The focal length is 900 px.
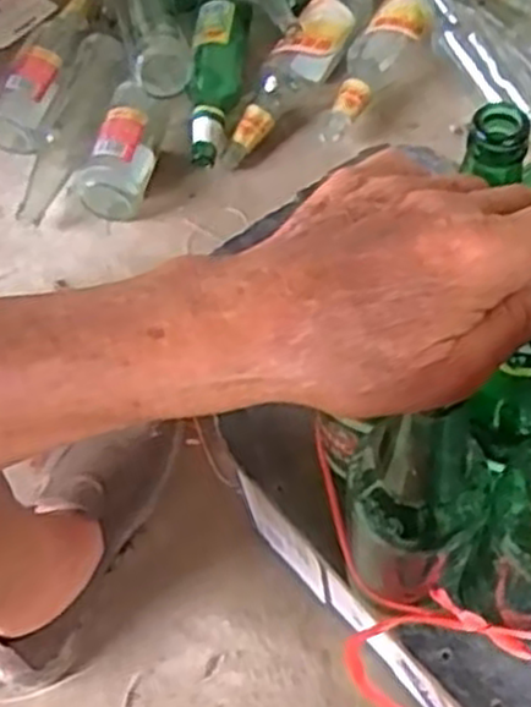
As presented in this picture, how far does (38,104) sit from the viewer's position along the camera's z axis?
1.090 meters

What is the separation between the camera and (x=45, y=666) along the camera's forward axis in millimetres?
772

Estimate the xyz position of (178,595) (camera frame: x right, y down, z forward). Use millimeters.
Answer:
(-75, 211, 811)

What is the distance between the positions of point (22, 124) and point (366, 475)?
2.663ft

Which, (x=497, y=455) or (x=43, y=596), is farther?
(x=43, y=596)

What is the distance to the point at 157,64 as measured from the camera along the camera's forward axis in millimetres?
1019

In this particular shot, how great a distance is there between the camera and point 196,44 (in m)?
1.074

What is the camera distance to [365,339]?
286mm

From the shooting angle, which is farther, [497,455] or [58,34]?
[58,34]

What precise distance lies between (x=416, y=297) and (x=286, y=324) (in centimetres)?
4.4

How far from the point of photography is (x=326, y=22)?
1033 mm

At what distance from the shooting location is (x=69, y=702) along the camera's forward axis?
2.536ft

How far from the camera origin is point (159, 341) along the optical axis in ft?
0.917

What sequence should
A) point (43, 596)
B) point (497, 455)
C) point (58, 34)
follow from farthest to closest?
point (58, 34)
point (43, 596)
point (497, 455)

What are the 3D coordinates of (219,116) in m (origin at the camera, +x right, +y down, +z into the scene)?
(-0.052, -0.276, 1.050)

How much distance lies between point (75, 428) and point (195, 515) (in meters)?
0.576

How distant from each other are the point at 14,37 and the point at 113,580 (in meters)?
0.802

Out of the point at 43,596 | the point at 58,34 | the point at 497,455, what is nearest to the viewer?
the point at 497,455

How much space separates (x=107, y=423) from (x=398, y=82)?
2.922 ft

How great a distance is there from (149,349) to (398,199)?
10.5cm

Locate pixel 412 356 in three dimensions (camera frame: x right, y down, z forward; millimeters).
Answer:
(48, 1, 288)

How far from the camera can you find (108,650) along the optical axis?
785 mm
